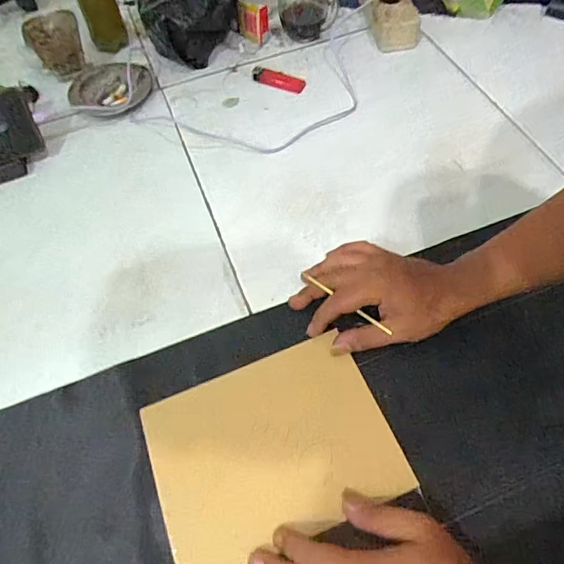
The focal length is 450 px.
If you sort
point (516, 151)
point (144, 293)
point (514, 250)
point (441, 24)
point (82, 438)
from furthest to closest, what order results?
point (441, 24) → point (516, 151) → point (144, 293) → point (82, 438) → point (514, 250)

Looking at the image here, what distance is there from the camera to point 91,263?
49.4 cm

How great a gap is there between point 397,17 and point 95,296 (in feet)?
1.846

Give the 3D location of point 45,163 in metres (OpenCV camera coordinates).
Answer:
(-0.298, -0.149, 0.563)

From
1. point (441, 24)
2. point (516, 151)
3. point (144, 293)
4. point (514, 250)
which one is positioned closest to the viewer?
point (514, 250)

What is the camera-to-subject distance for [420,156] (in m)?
0.545

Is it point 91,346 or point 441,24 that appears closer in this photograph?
point 91,346

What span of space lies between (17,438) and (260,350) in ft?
0.775

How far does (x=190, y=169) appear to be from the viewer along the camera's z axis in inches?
21.38

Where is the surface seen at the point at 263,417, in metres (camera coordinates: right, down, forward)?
(-0.017, 0.123, 0.403)

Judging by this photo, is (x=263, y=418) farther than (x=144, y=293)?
No

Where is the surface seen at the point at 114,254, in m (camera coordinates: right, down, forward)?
(-0.185, -0.030, 0.493)

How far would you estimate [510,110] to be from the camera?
1.948 ft

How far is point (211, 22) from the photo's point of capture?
0.620 metres

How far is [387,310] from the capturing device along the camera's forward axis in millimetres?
400

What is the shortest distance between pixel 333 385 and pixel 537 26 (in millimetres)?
649

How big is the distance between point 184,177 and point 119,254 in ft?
0.400

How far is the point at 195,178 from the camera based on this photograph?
0.536m

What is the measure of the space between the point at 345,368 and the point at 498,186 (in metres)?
0.286

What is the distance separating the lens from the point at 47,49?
625mm

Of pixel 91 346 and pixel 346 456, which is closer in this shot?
pixel 346 456

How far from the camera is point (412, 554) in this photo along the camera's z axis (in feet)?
1.003

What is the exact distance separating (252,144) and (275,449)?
0.362 meters
